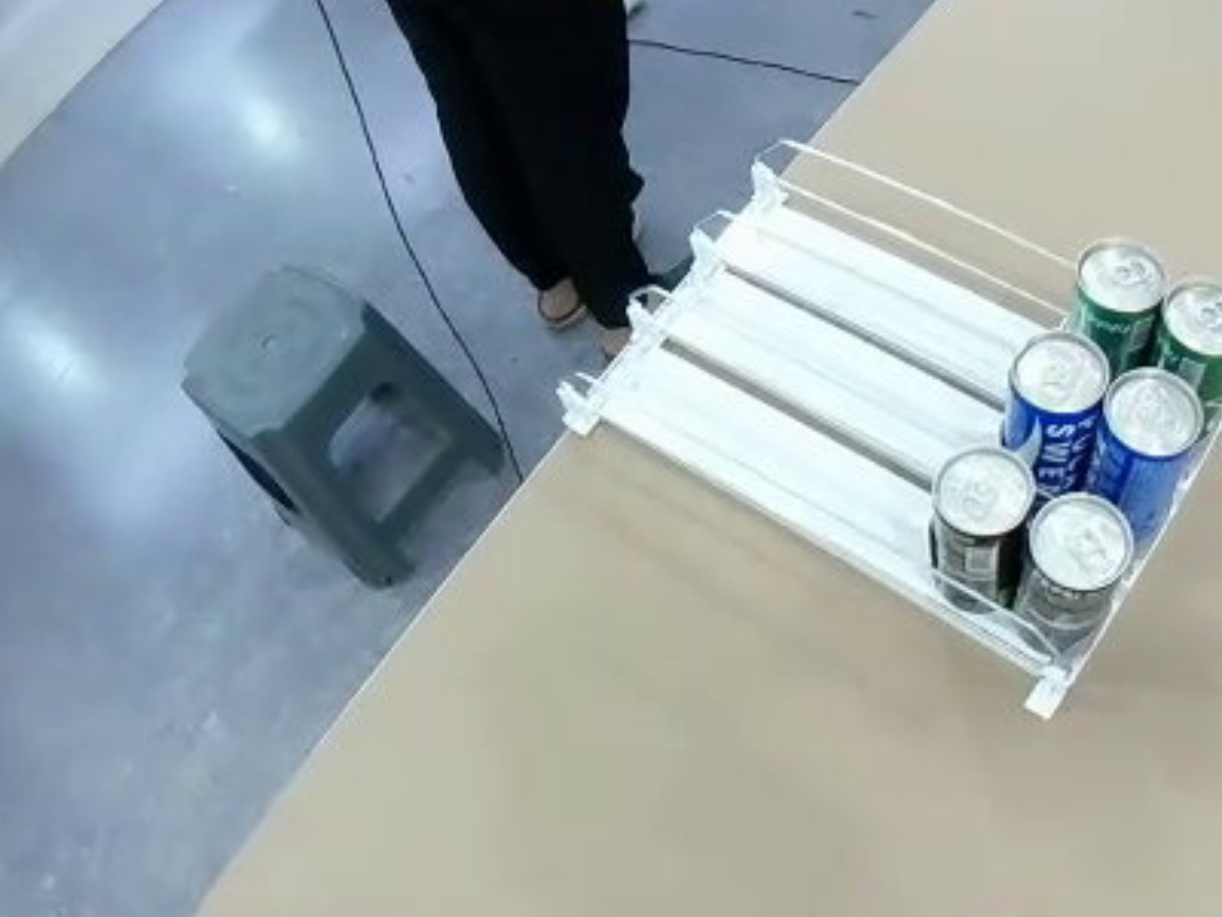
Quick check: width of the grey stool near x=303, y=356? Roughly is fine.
294mm
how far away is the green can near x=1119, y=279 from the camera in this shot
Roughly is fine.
548mm
